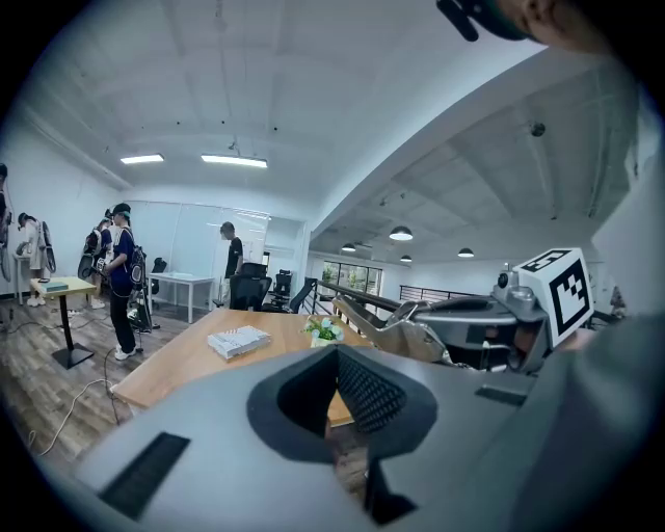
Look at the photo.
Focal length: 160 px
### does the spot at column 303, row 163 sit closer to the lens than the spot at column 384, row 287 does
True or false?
True.

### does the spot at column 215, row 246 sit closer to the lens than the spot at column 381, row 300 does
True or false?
False.

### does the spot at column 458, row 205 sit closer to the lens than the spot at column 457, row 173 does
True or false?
False.

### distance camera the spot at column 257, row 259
327 cm.

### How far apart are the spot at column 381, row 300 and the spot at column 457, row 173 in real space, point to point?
318 cm.

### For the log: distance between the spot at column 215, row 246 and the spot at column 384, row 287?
544 cm.

